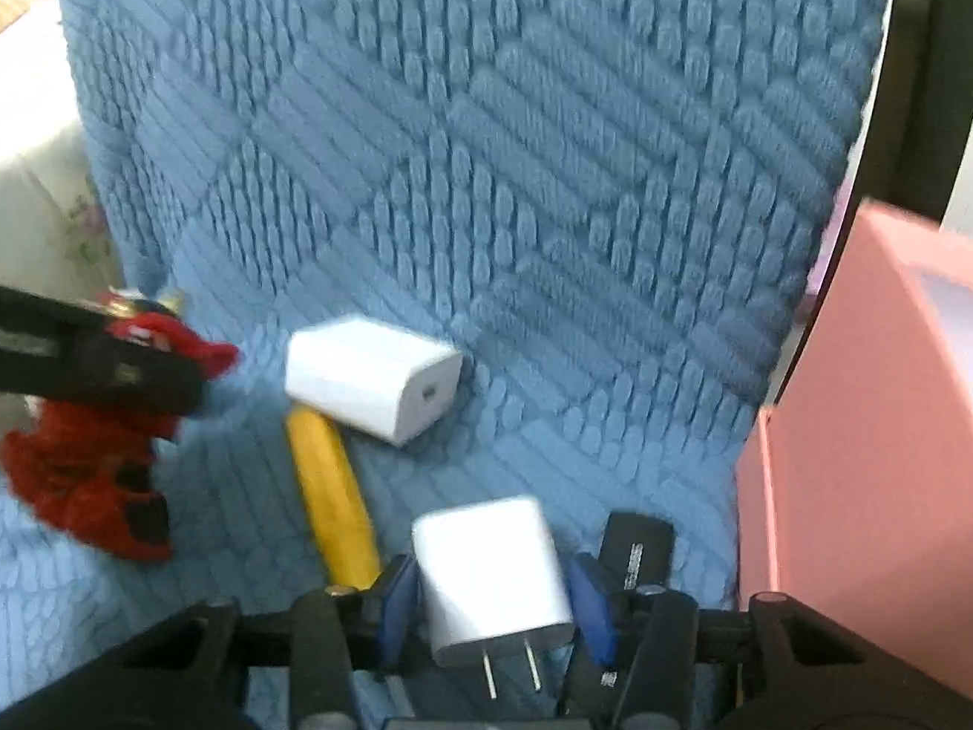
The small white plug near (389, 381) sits 20 cm from the camera.
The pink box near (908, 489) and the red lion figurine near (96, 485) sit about 22 cm from each other.
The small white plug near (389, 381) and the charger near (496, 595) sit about 11 cm from each other.
